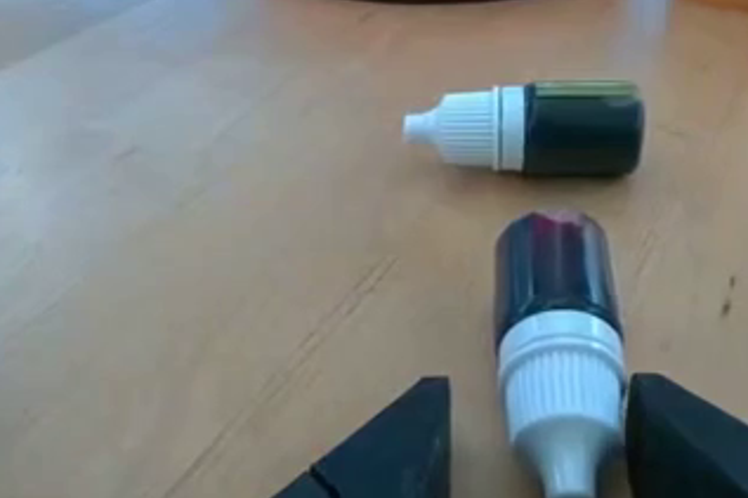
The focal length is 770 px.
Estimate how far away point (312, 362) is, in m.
0.124
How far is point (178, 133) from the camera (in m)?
0.184
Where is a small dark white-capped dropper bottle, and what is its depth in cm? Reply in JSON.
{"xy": [562, 374], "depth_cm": 9.8}
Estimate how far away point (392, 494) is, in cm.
6.9
